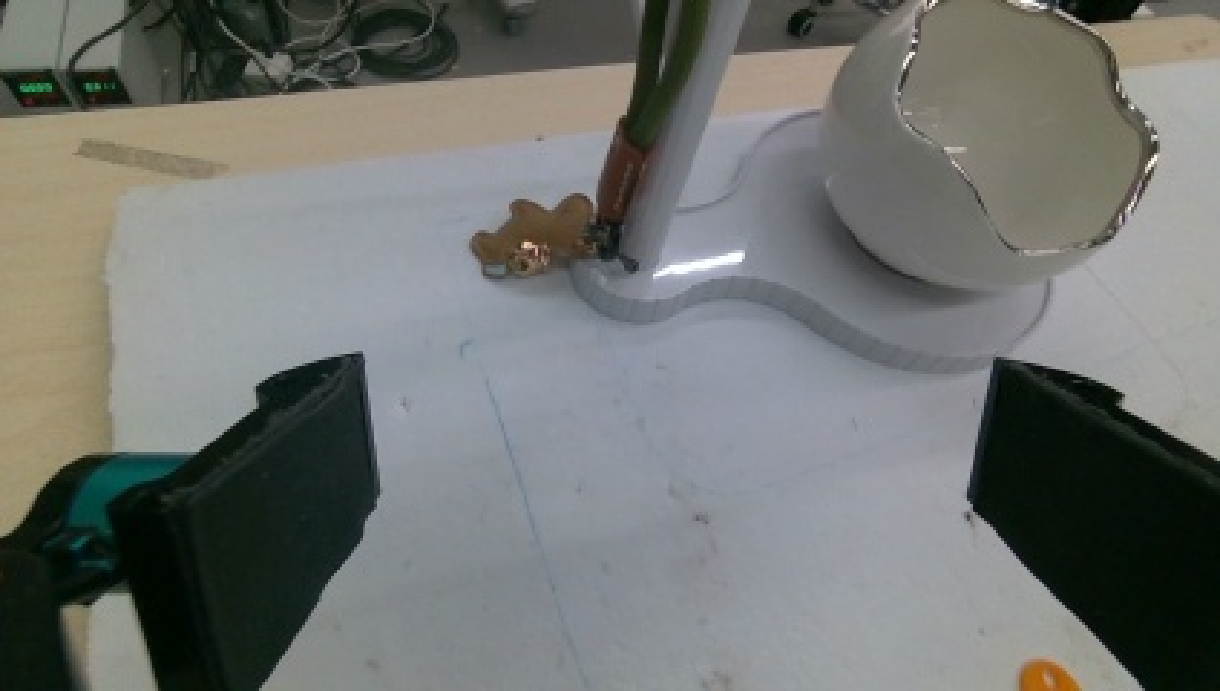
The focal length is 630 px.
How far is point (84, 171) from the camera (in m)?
0.30
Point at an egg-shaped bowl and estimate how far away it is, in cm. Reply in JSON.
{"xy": [991, 148], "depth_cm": 30.7}
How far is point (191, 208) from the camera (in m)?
0.27
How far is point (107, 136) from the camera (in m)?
0.31
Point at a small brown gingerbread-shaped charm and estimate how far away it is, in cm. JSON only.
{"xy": [539, 234], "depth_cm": 28.0}
